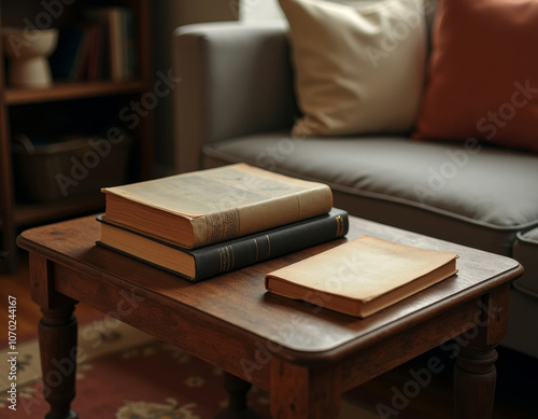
The vector from the wicker basket at pixel x=68, y=166 to the wooden coffee table at pixel x=272, y=320 has a length of 1.48 m.
The camera depth at the beige hardcover book at pixel x=214, y=205 is 1.42 m.
The z-distance from the camera to the wicker basket is 2.67 m.
Looking at the wooden coffee table and the sofa armrest, what sits nearer the lens is the wooden coffee table.
The sofa armrest at pixel x=229, y=84 lies at a distance from the beige hardcover book at pixel x=214, y=205 of about 0.88 m.
The camera's distance to the point at x=330, y=312 comes out to 1.29 m.
The range from the camera to the point at x=283, y=340 is 1.23 m.
The point at x=283, y=68 appears at a camera distance of 2.37 m.
